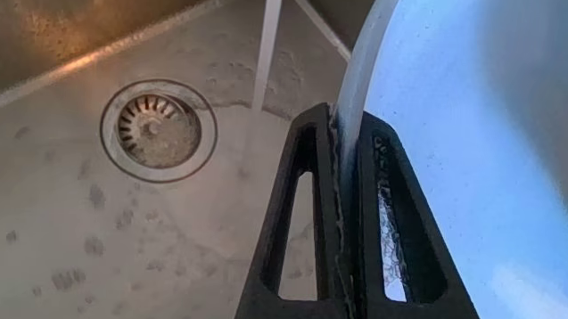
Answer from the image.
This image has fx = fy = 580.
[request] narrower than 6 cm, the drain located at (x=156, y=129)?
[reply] Nope.
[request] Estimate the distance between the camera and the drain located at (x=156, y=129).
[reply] 55.8 cm.
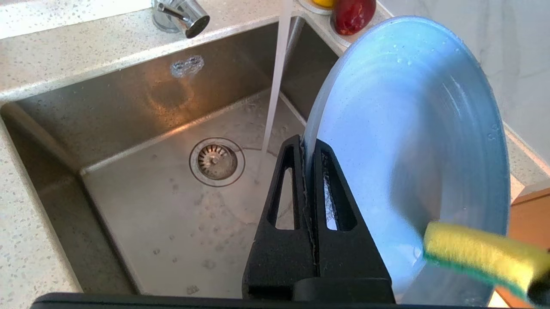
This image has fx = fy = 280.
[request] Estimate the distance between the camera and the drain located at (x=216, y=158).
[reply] 56.7 cm.
